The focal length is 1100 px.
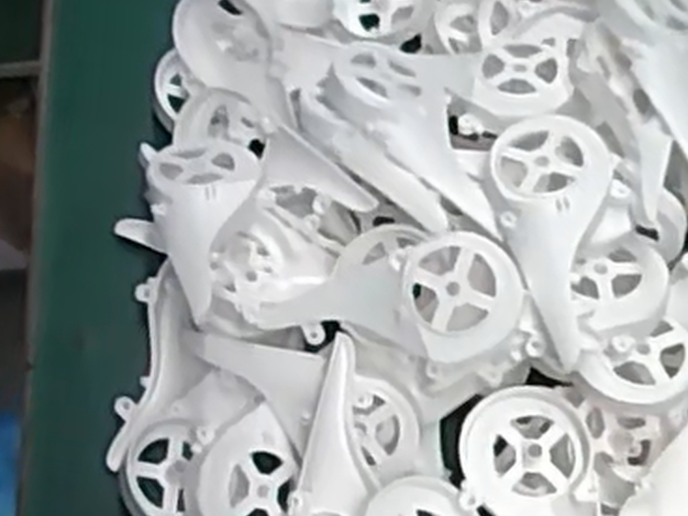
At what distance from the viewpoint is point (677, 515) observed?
373 mm

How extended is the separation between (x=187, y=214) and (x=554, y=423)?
0.500 feet

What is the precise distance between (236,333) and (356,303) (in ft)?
0.165

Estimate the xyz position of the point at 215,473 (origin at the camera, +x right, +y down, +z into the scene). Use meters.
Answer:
(-0.045, 0.076, 0.383)

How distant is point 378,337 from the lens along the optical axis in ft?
1.260

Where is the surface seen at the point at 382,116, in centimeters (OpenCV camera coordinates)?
(1.4, -5.2, 40.9)

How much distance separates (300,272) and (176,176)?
0.193ft

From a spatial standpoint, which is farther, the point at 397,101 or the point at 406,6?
the point at 406,6

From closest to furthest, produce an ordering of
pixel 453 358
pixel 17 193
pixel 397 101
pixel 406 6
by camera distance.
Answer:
pixel 453 358
pixel 397 101
pixel 406 6
pixel 17 193

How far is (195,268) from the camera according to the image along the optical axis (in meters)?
0.389

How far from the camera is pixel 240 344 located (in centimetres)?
40.8

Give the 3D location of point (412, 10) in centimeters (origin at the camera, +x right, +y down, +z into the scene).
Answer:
(3.0, -10.9, 49.3)

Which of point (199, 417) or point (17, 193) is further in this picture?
point (17, 193)

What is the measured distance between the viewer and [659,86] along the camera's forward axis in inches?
16.79

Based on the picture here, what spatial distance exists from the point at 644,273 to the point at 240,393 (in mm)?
154

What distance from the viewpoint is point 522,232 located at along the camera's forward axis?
0.387 meters

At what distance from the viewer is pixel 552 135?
0.401 metres

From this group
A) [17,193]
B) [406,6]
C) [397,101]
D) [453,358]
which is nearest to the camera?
[453,358]

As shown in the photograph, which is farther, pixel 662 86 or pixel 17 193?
pixel 17 193

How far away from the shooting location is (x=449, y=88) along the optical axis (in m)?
0.435

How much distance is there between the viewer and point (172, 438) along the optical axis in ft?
1.327

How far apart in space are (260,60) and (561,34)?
0.404 feet
